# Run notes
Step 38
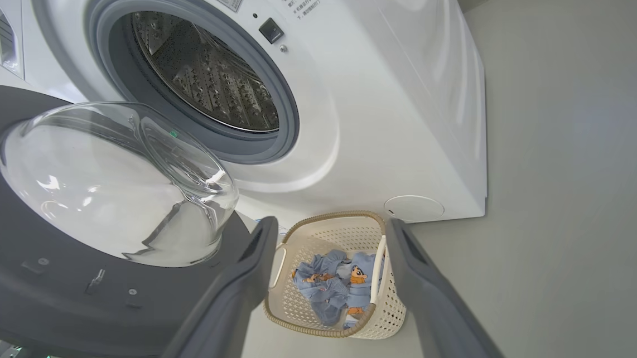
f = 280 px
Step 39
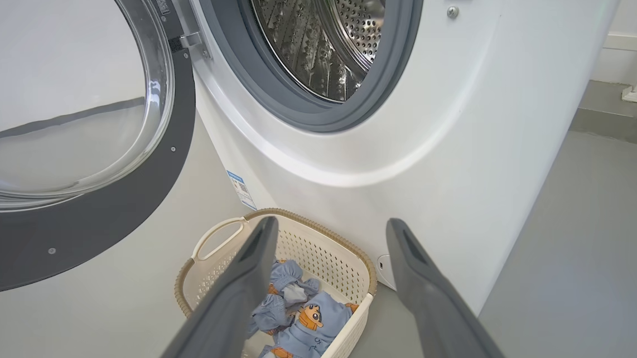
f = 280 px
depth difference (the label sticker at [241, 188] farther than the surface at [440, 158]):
39 cm
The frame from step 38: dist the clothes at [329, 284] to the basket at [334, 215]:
13 cm
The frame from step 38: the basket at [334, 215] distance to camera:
55 cm
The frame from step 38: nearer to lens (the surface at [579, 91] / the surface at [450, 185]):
the surface at [450, 185]
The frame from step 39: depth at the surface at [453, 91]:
22 cm
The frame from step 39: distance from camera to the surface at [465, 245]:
29 cm
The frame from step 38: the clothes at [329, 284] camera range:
50 cm
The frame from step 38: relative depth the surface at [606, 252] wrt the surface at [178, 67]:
-21 cm
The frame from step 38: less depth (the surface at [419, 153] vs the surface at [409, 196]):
the surface at [419, 153]
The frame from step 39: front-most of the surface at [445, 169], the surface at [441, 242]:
the surface at [445, 169]
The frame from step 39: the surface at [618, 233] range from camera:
47 cm
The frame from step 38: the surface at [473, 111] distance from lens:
50 cm
